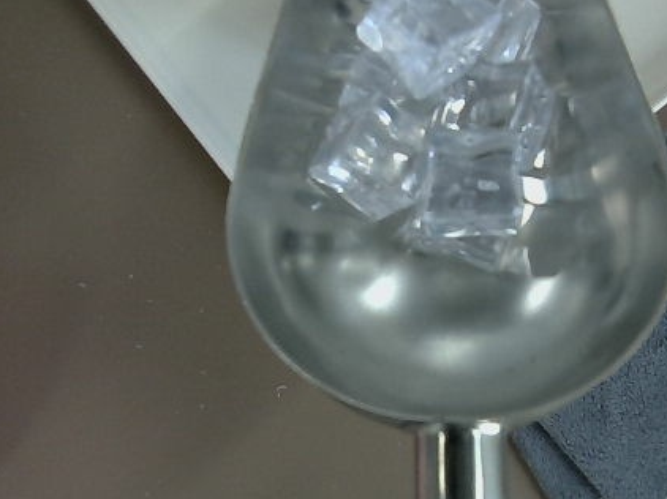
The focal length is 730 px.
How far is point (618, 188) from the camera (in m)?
0.159
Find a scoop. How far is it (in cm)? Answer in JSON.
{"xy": [452, 351], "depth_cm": 14.4}
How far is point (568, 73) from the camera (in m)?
0.174
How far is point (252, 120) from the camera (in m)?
0.164
